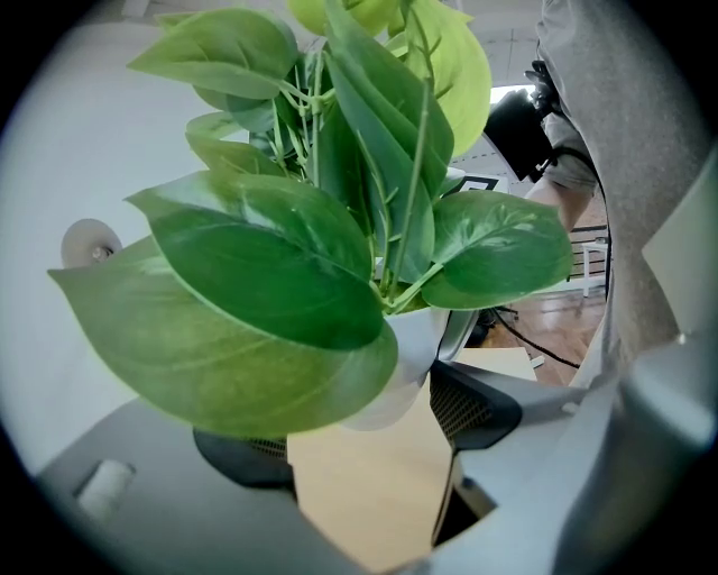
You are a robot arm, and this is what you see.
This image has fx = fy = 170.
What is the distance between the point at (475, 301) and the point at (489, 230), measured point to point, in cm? About 3.4 cm
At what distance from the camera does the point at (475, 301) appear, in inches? About 2.2 in
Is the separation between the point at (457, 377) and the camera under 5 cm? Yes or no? No
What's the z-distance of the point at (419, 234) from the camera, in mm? About 68 mm
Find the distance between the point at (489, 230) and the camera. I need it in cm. About 6.2 cm
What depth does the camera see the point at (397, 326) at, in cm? About 6.9 cm
